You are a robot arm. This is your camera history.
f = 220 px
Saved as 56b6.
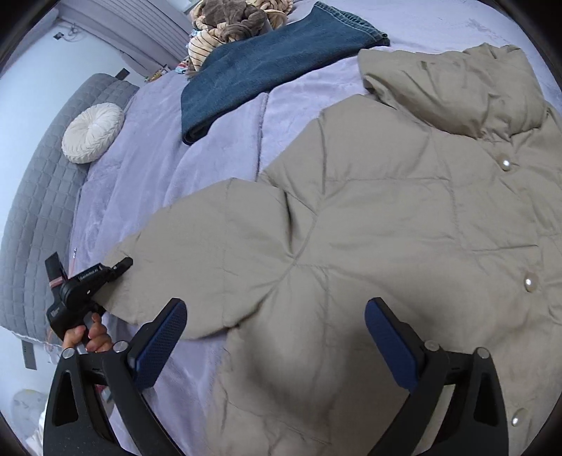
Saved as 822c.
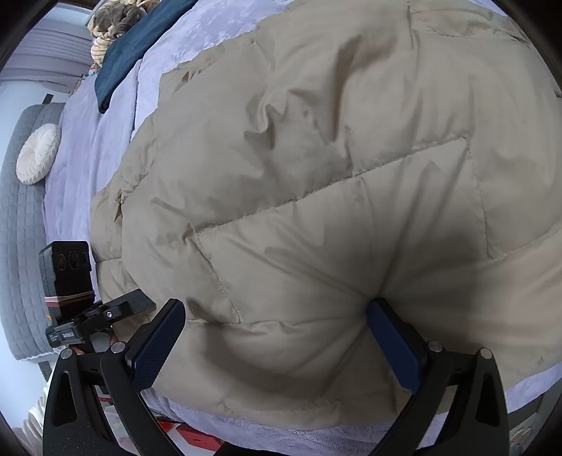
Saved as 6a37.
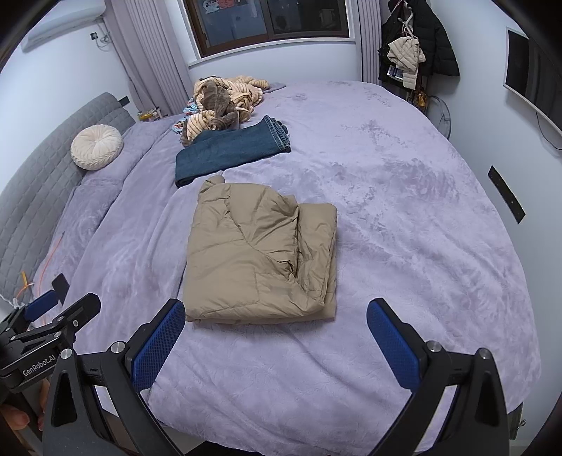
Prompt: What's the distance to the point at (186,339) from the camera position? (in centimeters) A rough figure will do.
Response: 38 cm.

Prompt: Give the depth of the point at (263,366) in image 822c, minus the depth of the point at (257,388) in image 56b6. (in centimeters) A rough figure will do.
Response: -3 cm.

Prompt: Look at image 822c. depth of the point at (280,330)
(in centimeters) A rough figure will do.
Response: 11 cm.

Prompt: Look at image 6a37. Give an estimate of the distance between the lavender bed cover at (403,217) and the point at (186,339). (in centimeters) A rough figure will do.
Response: 57 cm.

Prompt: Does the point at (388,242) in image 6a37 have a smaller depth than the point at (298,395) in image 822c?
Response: No.

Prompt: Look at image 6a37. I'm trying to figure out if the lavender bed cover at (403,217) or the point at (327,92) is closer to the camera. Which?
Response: The lavender bed cover at (403,217).

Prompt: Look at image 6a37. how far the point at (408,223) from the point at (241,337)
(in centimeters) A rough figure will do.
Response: 45 cm.

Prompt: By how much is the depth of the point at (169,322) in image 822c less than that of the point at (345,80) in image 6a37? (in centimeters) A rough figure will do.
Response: 104 cm.

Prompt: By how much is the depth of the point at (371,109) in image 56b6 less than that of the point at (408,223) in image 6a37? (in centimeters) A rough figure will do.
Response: 29 cm.

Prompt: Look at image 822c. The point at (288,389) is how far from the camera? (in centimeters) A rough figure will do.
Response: 11 cm.

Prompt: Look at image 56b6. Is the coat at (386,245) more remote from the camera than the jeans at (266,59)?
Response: No.

